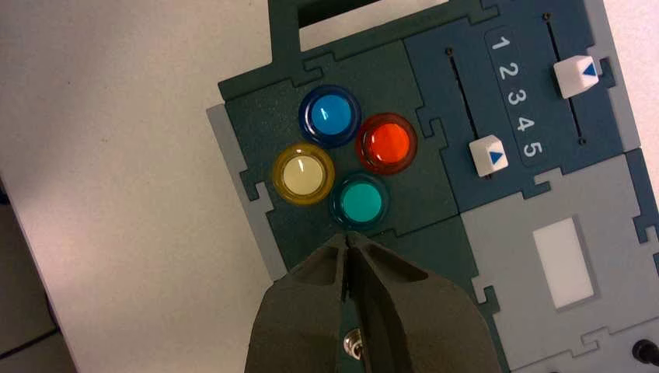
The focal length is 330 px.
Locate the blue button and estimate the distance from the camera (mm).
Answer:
(331, 115), 166 mm

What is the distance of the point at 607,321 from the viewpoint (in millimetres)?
192

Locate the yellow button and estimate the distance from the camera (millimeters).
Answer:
[303,174], 169 millimeters

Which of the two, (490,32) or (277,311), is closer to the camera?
(277,311)

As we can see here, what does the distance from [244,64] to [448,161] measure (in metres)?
0.171

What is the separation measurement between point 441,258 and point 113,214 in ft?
0.812

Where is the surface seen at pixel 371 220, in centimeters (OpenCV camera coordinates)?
(2.3, 1.9, 17.3)

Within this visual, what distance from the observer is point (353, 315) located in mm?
185

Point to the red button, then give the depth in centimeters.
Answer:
[388,143], 16.8 centimeters

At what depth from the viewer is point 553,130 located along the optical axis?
0.180m

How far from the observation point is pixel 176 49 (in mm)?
253

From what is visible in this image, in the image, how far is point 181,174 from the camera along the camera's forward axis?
0.855 feet

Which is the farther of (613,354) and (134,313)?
(134,313)

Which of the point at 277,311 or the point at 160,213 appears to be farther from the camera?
the point at 160,213

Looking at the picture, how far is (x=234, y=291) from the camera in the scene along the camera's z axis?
0.886ft

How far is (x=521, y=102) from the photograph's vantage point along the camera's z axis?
7.02 inches

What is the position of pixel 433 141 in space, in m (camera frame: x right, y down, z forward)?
(0.057, -0.023, 0.178)

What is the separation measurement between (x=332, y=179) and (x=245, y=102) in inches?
2.39

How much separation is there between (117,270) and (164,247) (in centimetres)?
4.3

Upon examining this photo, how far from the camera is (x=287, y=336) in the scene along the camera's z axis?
0.228 feet
